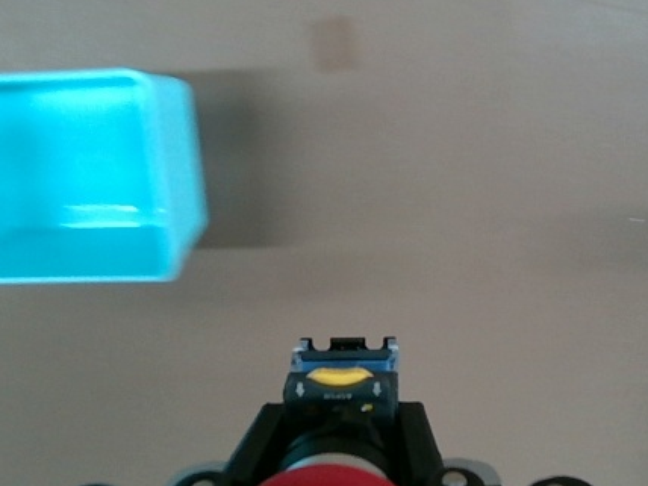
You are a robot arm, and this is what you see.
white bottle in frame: 0
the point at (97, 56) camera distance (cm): 35.3
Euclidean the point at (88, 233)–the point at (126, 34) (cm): 12.4
